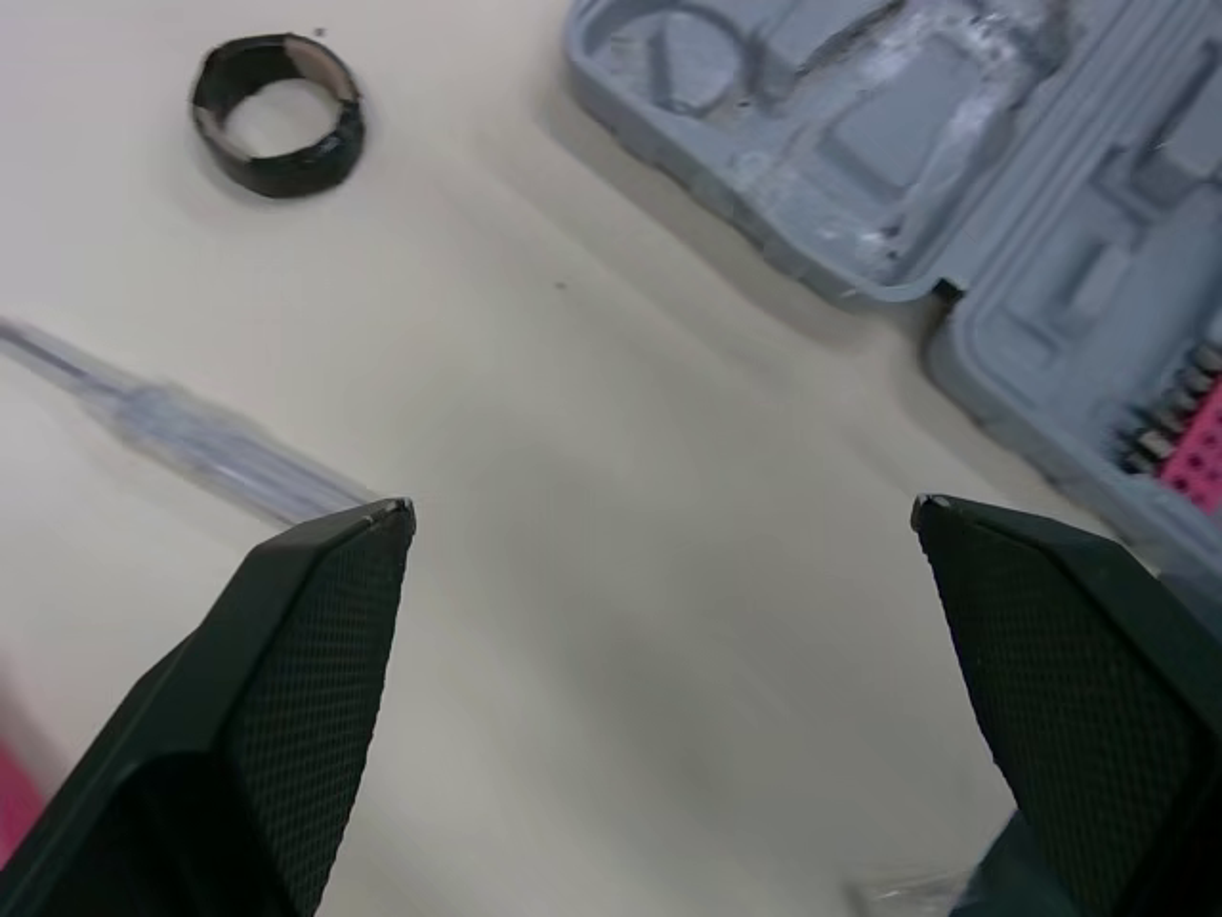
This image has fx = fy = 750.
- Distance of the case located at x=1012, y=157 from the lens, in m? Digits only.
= 0.208
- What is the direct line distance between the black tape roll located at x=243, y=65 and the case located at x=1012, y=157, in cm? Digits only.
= 21.0
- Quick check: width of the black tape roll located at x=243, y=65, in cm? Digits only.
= 4.0
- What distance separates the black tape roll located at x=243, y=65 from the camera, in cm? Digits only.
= 19.6
